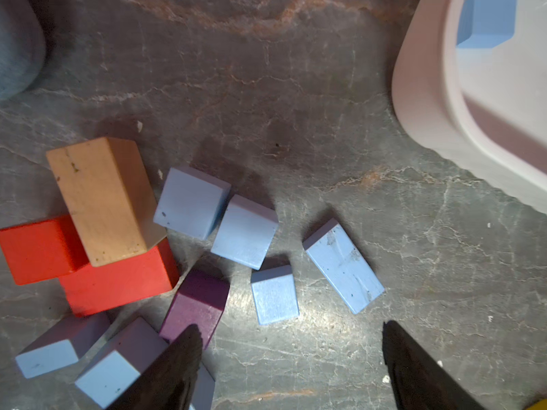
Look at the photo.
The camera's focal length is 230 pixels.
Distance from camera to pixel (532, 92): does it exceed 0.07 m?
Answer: Yes
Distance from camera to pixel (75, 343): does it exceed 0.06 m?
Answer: Yes
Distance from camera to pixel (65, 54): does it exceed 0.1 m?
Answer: Yes
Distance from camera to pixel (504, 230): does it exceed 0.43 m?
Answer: No
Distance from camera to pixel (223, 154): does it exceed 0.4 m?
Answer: No
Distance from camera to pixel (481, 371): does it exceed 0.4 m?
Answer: No
